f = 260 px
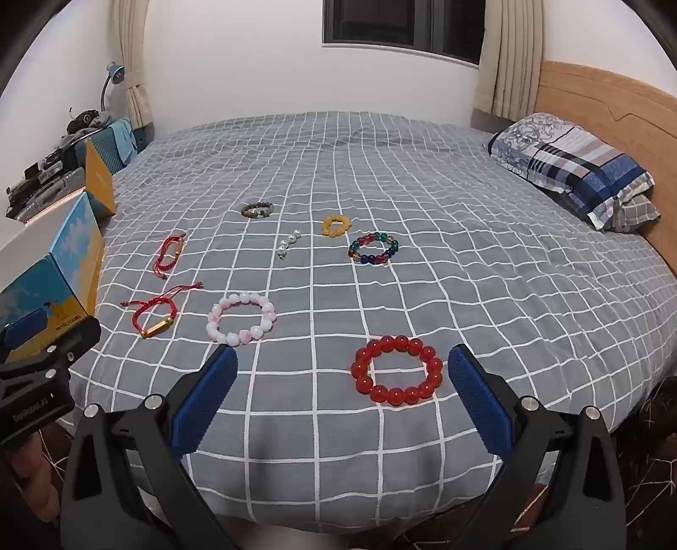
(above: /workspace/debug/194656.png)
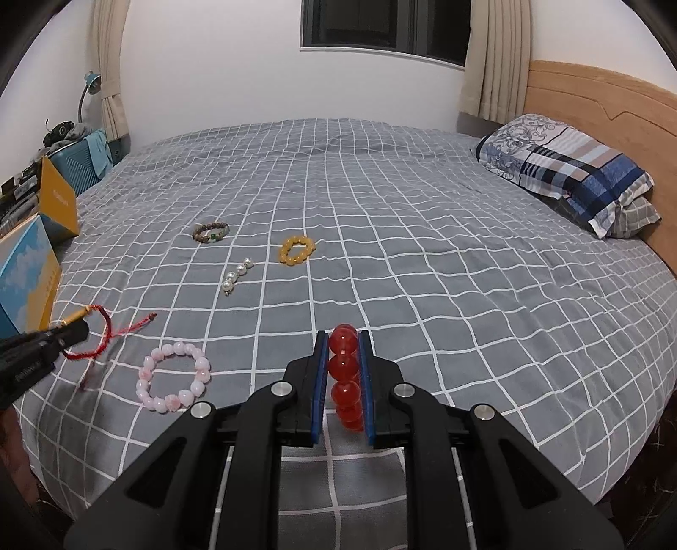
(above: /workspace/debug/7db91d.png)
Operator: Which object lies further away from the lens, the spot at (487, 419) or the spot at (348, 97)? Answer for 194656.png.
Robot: The spot at (348, 97).
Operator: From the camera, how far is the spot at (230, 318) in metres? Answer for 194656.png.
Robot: 0.245 m.
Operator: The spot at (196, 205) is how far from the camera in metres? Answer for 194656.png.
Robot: 0.444 m.
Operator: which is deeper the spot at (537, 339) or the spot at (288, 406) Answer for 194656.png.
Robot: The spot at (537, 339).
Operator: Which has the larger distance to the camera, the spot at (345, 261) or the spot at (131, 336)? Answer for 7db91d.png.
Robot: The spot at (345, 261).
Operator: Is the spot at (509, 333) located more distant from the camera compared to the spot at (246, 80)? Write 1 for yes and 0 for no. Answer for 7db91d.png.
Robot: 0
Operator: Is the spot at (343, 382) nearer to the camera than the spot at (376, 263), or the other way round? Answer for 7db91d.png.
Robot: The spot at (343, 382).
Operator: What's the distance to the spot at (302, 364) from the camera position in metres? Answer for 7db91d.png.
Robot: 0.094 m.
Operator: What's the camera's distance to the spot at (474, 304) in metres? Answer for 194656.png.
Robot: 0.268 m.
